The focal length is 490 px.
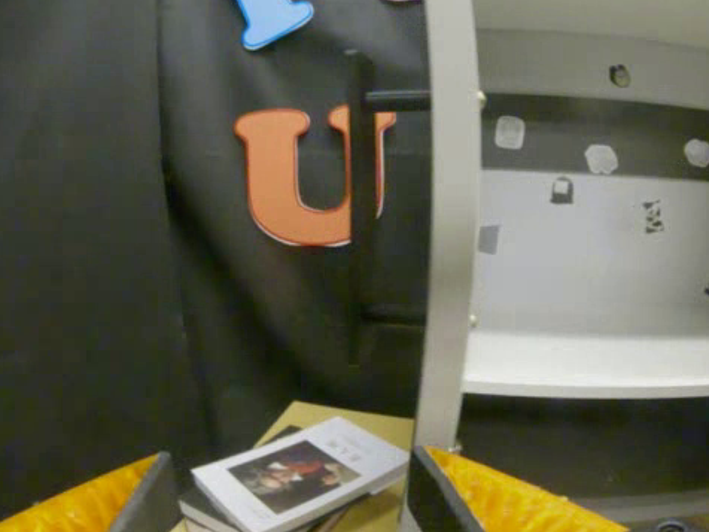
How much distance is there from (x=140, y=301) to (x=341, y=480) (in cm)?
56.3

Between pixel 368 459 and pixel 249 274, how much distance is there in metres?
0.531

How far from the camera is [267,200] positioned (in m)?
0.966

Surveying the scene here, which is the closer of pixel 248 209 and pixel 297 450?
pixel 297 450

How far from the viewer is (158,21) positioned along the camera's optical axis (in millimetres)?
868

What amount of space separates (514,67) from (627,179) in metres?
0.231

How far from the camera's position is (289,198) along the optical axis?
959 mm

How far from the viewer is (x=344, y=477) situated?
2.054ft

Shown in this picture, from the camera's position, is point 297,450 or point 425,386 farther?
point 297,450

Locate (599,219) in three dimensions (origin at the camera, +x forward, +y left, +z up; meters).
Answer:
(0.597, -0.342, 0.069)

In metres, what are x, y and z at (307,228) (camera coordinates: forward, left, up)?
(0.969, 0.095, 0.087)

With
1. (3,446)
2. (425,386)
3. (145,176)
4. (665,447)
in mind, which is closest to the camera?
(425,386)

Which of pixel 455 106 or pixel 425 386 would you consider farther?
pixel 425 386

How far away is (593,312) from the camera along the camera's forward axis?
0.592 m

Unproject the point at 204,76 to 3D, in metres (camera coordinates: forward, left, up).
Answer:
(0.915, 0.314, 0.464)

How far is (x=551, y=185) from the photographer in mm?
601

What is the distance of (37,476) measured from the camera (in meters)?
0.667

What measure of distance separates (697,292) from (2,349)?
3.622 ft

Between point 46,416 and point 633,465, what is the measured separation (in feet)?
3.067

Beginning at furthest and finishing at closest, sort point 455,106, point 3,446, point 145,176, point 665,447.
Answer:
point 145,176, point 3,446, point 665,447, point 455,106

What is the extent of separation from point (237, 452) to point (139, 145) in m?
0.908

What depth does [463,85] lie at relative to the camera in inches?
5.58

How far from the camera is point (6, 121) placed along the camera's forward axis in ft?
1.936
